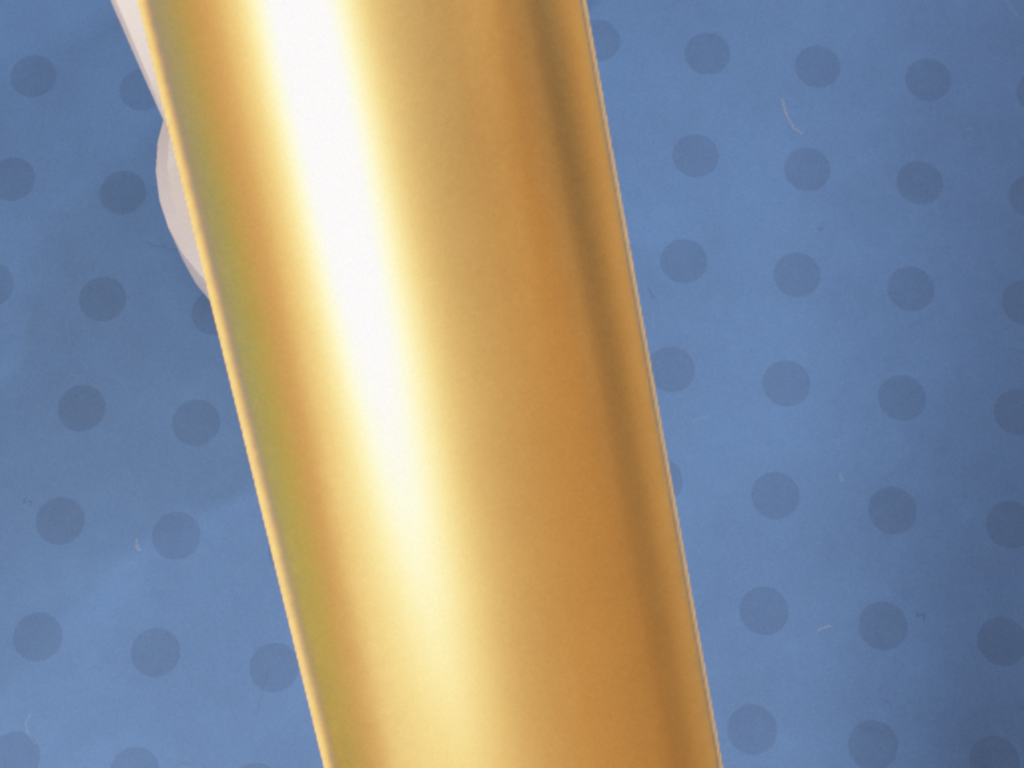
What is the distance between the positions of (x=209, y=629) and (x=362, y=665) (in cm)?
33.5

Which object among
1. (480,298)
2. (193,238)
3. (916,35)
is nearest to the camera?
(480,298)

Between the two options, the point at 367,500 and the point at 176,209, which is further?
the point at 176,209

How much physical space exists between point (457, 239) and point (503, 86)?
0.83 inches

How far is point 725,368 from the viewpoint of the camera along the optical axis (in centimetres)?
66.2

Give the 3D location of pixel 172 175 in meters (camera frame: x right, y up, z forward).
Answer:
(-0.100, 0.062, 0.642)

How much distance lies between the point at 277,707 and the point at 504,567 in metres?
0.34

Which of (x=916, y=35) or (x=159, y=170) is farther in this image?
(x=916, y=35)

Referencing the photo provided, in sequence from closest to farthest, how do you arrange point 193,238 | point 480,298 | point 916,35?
1. point 480,298
2. point 193,238
3. point 916,35

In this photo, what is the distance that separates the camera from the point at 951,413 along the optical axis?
658 millimetres

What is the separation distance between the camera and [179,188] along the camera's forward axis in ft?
2.10

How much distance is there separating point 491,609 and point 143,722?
0.35m

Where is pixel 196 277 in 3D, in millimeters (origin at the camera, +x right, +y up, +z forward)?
(-95, 32, 652)

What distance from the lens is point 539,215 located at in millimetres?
294

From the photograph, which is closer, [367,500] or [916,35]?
[367,500]

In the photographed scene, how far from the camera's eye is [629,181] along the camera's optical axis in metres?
0.68

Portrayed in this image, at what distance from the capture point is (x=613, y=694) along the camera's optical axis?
315 mm

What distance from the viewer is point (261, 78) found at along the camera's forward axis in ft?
0.93

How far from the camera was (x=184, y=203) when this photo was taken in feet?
2.10

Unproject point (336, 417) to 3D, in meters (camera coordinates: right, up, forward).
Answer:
(-0.024, -0.005, 0.299)

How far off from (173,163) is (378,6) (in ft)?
1.23

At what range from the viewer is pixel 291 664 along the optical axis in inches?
25.09

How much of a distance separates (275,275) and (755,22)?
0.43 m
